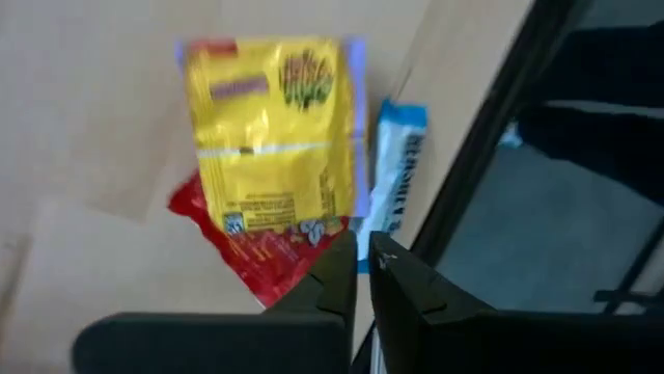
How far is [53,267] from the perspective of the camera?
163 mm

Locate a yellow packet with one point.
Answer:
(272, 135)

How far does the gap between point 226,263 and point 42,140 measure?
0.098 meters

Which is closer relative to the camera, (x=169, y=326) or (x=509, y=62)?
(x=169, y=326)

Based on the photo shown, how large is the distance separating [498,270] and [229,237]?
0.608 feet

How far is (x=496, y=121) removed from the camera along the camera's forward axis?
186 mm

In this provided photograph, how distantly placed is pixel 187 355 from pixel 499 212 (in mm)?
228

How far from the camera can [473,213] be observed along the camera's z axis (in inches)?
8.58

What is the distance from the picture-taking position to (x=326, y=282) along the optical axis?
0.226ft

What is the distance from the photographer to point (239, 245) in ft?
0.540

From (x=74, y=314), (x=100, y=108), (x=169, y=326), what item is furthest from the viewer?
(x=74, y=314)

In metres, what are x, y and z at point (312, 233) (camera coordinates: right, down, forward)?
(-0.011, 0.022, 0.169)

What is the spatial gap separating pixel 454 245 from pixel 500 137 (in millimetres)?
75

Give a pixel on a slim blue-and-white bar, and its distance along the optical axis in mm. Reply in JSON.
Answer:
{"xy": [392, 165], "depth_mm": 164}

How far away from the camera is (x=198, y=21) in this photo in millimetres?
148

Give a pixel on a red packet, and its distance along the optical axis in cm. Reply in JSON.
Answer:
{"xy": [259, 249], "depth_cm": 16.7}

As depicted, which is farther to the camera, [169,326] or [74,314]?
[74,314]

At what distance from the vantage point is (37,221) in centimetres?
15.6

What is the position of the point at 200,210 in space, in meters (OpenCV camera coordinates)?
(-0.062, 0.009, 0.156)

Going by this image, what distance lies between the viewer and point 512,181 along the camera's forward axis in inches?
8.68
